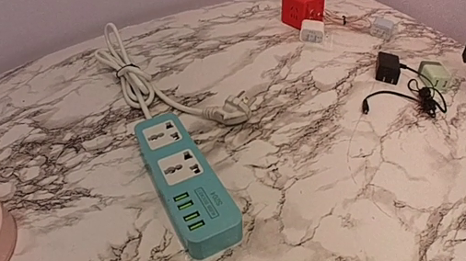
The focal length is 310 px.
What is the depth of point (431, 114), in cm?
34.0
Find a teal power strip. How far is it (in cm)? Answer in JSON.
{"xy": [204, 214], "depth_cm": 24.1}
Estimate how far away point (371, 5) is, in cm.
65.2
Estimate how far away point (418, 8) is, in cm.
60.9
